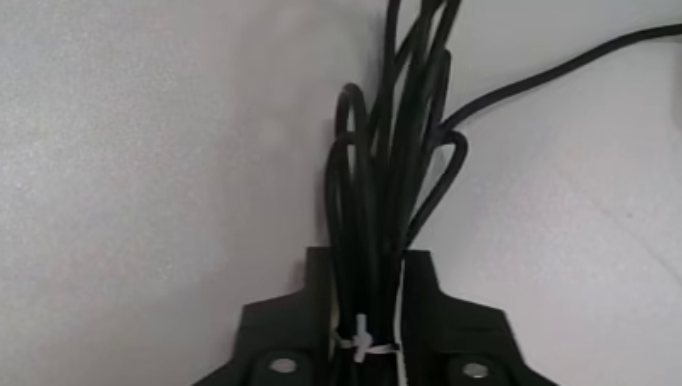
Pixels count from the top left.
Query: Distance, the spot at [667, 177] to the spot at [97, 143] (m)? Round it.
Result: 0.16 m
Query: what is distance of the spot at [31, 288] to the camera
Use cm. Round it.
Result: 17 cm
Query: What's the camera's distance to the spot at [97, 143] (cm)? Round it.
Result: 18 cm
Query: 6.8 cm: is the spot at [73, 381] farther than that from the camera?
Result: yes
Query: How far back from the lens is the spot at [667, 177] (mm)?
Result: 216 mm
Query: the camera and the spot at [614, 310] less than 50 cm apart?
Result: yes
